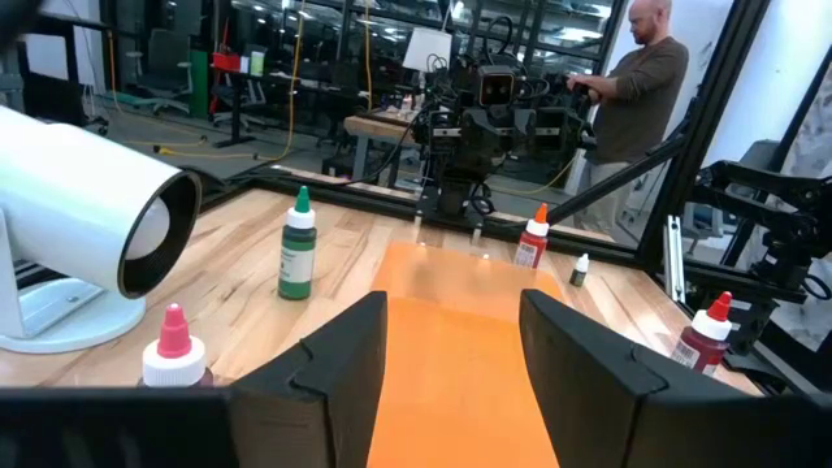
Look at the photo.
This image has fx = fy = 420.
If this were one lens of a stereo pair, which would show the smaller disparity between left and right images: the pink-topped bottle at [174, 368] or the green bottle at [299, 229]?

the green bottle

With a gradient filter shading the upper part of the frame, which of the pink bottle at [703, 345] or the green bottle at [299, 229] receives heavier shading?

the green bottle

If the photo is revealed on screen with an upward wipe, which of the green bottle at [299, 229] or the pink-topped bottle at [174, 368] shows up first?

the pink-topped bottle

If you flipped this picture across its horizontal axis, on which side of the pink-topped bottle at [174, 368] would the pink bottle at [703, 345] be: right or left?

right

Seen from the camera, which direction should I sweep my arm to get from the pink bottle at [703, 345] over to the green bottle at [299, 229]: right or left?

left

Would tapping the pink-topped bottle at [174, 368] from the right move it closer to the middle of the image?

no

